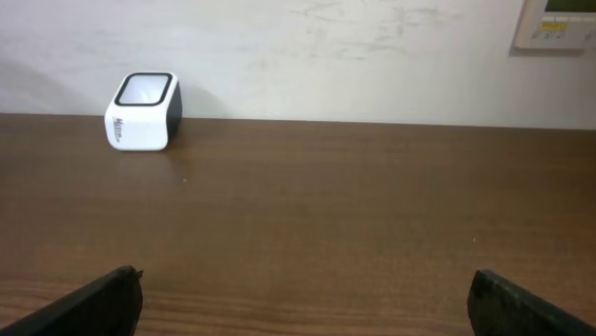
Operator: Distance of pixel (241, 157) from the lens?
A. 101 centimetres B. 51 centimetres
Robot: B
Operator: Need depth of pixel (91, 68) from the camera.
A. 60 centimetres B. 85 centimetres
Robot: A
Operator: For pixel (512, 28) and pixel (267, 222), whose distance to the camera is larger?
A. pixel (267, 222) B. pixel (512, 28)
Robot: B
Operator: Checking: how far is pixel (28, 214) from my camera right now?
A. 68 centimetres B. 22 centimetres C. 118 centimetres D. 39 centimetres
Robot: D
